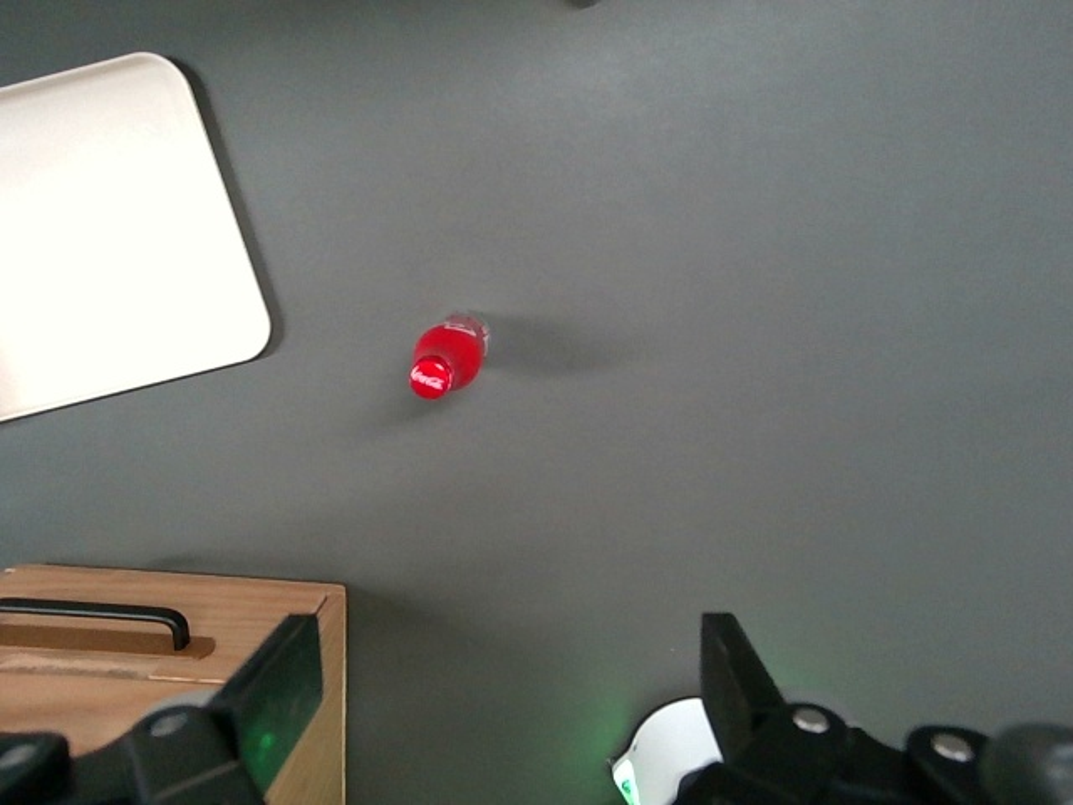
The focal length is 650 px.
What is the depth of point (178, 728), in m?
0.10
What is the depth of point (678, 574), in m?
0.66
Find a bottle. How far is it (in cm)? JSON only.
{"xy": [448, 353], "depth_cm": 46.3}
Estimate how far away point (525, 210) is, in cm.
57.5
